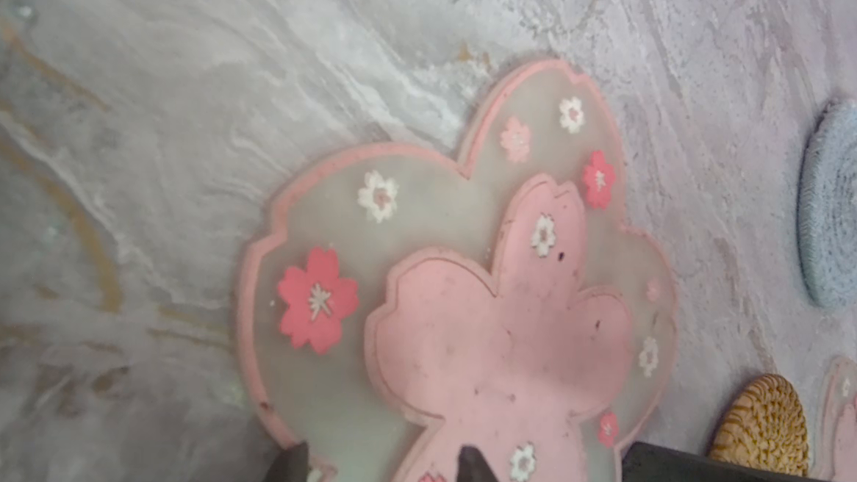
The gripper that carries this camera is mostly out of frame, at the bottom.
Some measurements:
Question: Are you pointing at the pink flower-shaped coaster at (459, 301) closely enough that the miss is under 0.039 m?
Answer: yes

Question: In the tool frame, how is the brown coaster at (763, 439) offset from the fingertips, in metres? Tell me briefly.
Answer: Move 0.167 m right, 0.098 m down and 0.083 m forward.

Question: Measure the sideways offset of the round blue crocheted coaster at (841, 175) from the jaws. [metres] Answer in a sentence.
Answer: The off-center distance of the round blue crocheted coaster at (841, 175) from the gripper centerline is 0.237 m right.

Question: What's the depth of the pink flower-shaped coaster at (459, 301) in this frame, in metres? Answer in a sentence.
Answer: From where the picture was taken, the pink flower-shaped coaster at (459, 301) is about 0.116 m away.

